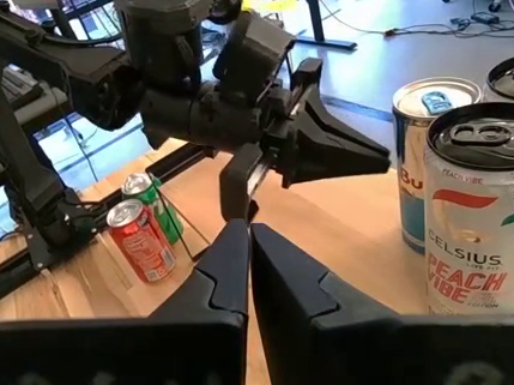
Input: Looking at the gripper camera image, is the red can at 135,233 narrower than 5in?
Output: Yes.
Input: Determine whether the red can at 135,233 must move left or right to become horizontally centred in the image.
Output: Right.
